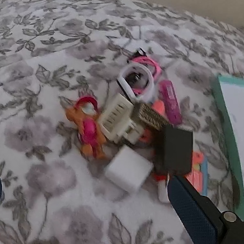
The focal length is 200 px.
Which one is more distant from the lens: the black adapter at (x=175, y=150) or the spot at (x=92, y=58)? Format: JSON
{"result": "spot at (x=92, y=58)"}
Which is the more distant of the spot at (x=115, y=61) and the white charger cube at (x=128, y=173)? Format: JSON
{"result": "spot at (x=115, y=61)"}
Camera-to-spot at (x=5, y=174) range in cm? Format: JSON
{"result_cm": 21.6}
Which one's further back, the spot at (x=51, y=239) or the spot at (x=63, y=154)? Format: JSON
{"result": "spot at (x=63, y=154)"}
